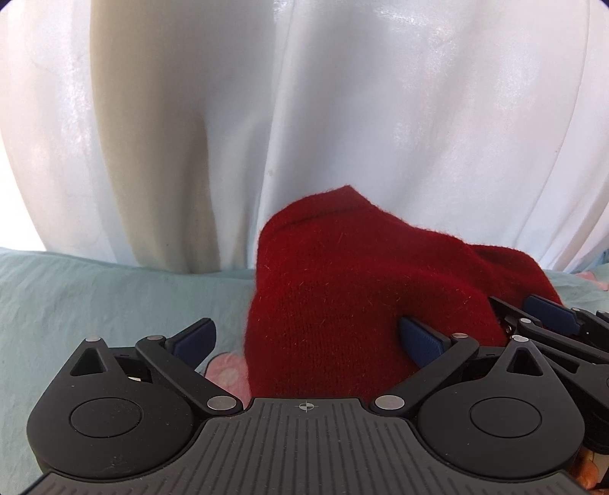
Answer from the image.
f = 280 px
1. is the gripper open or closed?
the near one looks open
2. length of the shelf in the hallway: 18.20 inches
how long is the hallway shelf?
the hallway shelf is 18.20 inches long.
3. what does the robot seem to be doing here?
it seems to be handling or picking up a piece of dark red knitted fabric.
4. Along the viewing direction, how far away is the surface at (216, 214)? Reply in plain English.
Estimated at 26.7cm.
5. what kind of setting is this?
it looks like a bed or similar soft surface with a pale teal sheet, in front of a sheer white curtain.
